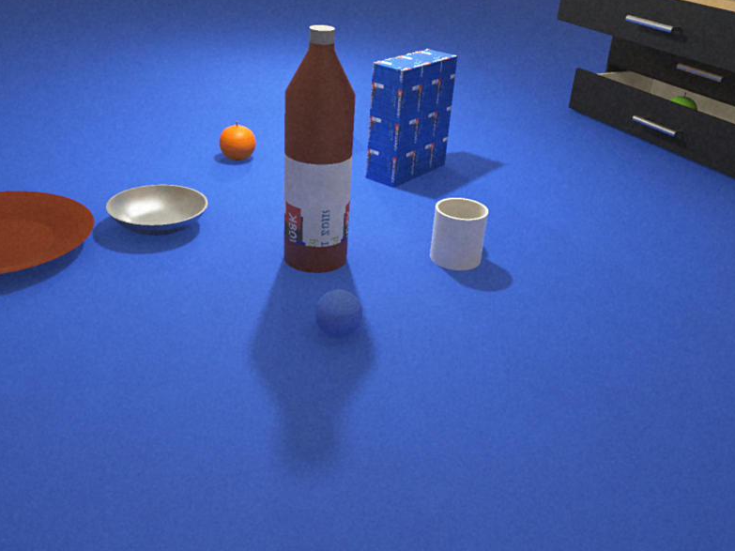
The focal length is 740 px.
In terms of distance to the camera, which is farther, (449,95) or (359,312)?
(449,95)

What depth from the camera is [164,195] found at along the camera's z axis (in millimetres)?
1138

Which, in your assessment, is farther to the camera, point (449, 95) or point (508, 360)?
point (449, 95)

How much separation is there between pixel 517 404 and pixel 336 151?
37.8 centimetres

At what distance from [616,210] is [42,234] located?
2.950 feet

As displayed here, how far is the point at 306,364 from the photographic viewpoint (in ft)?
2.693

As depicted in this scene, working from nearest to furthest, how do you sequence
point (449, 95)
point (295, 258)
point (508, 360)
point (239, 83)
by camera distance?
1. point (508, 360)
2. point (295, 258)
3. point (449, 95)
4. point (239, 83)

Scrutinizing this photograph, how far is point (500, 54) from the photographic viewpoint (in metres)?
2.216

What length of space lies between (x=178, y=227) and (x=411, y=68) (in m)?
0.452

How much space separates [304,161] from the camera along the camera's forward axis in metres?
0.925

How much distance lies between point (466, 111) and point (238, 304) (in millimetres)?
956

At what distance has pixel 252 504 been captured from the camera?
2.105 feet

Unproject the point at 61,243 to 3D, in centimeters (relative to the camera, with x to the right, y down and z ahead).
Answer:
(-41.6, -4.3, 101.1)

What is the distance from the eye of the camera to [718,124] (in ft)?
4.615

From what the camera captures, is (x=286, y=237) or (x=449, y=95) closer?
(x=286, y=237)

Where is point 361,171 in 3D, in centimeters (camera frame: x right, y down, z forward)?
(-1.0, -18.7, 133.2)

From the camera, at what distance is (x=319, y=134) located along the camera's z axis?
0.905 meters

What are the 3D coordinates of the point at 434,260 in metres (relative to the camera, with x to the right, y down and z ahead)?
(0.094, -0.021, 1.046)

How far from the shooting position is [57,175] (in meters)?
1.234

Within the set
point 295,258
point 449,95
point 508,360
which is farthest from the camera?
point 449,95

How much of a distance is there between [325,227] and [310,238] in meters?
0.025

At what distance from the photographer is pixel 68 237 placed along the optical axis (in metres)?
1.021

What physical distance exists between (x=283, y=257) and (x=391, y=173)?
31.8 centimetres
